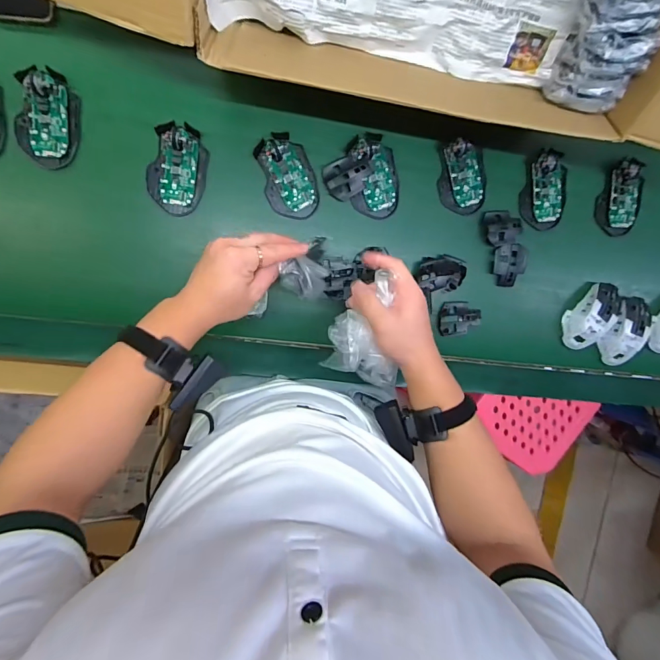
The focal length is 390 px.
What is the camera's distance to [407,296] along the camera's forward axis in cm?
44.0

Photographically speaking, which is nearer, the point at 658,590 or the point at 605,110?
the point at 605,110

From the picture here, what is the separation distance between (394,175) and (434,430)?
36.7 cm

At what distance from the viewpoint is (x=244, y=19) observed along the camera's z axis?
0.453 meters

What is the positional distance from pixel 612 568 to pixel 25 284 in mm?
2051

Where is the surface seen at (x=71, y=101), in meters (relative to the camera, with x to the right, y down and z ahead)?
(-0.333, -0.294, 0.507)

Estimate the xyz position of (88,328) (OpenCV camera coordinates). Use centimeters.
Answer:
(-37.5, -0.3, 61.1)

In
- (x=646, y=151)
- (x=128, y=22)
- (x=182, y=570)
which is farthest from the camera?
(x=646, y=151)

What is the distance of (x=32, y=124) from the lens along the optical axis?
0.498 metres

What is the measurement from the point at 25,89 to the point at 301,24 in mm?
347

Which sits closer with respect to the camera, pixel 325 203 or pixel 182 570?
pixel 182 570

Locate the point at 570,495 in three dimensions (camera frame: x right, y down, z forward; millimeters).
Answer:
(920, 634, 1507)

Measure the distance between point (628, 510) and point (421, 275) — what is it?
1.531m

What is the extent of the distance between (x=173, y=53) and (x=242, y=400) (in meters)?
0.476

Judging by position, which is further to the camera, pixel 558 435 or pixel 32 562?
pixel 558 435

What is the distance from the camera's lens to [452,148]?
57.0 cm

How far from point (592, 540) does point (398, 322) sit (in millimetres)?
1651

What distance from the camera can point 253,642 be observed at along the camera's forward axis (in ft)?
0.668

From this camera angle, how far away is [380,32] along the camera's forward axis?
1.510ft

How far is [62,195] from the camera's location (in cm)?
55.3

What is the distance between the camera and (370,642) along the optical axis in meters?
0.217

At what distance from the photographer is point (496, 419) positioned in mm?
966

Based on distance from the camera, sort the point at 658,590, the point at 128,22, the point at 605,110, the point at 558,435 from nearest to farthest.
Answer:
the point at 128,22 → the point at 605,110 → the point at 558,435 → the point at 658,590
